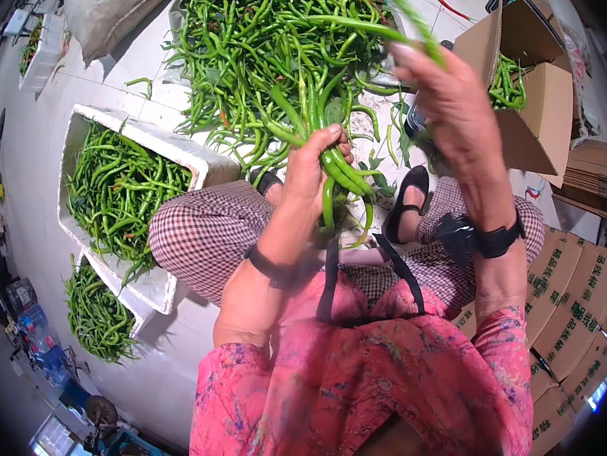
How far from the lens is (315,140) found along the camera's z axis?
25.3 centimetres

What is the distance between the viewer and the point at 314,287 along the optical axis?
402mm

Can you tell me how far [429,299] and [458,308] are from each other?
80 mm

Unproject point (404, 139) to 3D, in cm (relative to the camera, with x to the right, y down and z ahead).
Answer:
(29.4, -25.1, 59.5)

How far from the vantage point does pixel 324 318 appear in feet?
1.117

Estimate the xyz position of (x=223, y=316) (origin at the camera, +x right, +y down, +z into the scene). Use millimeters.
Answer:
(-112, 128, 303)

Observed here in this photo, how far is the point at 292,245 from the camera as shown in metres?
0.293

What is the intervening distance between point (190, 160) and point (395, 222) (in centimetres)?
54.4

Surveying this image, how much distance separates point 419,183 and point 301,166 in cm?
49.6

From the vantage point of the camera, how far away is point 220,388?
204 mm

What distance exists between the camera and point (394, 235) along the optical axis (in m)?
0.628

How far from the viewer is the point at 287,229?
0.288 meters

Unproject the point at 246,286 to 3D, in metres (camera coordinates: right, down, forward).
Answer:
(-0.075, 0.079, 0.296)

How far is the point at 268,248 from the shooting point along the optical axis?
0.961 ft

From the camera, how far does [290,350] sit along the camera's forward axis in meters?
0.264

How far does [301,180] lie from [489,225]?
215 millimetres

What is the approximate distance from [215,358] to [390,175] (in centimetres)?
62.5
